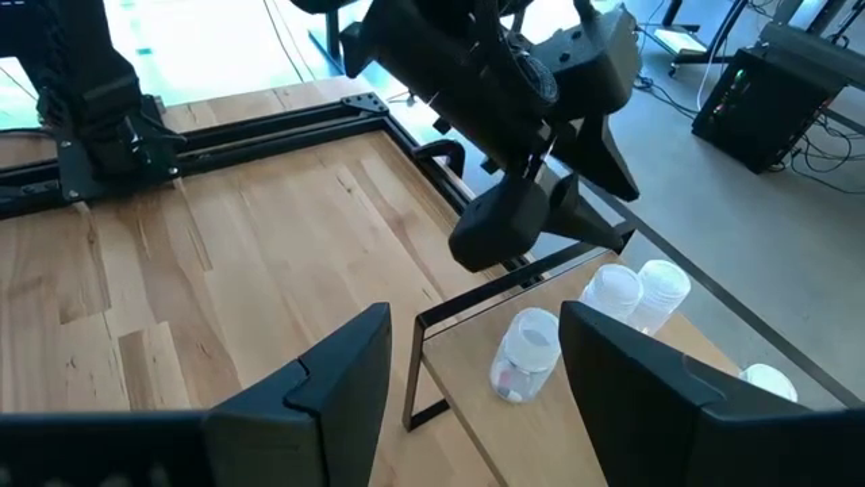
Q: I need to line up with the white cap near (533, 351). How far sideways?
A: Right: 4.0 cm
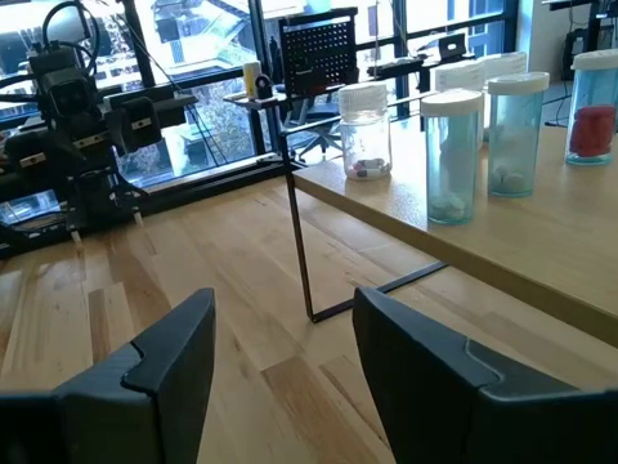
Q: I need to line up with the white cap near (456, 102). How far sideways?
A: Right: 8.0 cm
